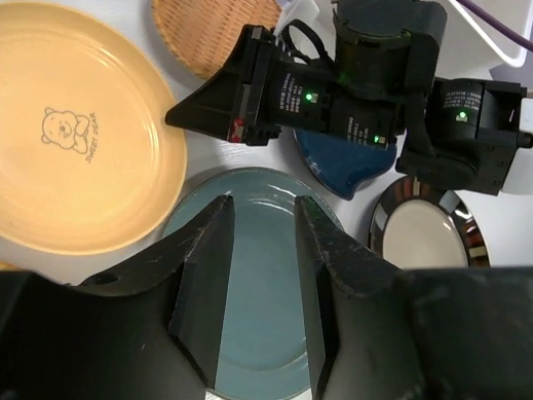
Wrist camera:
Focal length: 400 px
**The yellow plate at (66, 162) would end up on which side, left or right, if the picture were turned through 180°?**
right

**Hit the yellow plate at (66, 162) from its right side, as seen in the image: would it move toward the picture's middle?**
no

